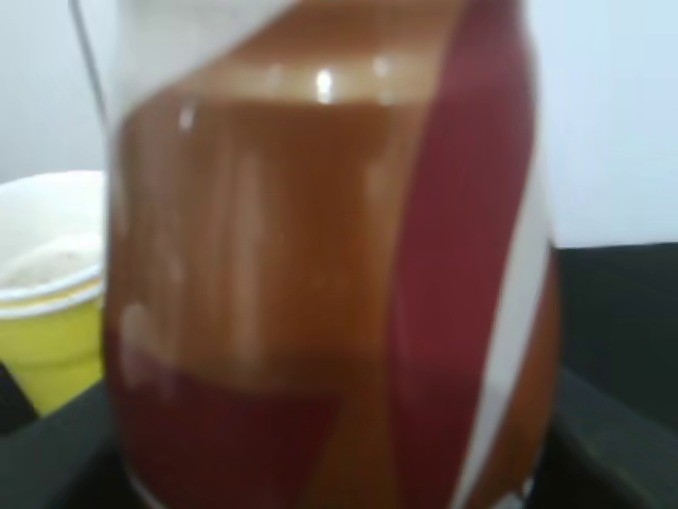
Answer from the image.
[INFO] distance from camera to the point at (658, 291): 260 mm
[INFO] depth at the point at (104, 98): 227 mm
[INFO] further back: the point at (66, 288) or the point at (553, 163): The point at (553, 163)
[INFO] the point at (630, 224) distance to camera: 289 mm
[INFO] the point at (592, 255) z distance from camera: 281 mm
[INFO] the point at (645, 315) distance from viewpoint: 247 mm
